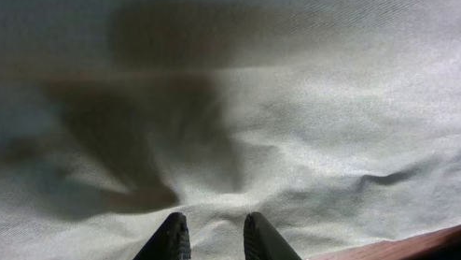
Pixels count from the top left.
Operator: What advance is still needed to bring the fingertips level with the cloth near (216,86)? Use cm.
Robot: 1.2 centimeters
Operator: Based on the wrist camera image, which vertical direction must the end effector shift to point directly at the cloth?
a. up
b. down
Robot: a.
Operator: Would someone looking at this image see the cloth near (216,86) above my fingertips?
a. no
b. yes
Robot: b.
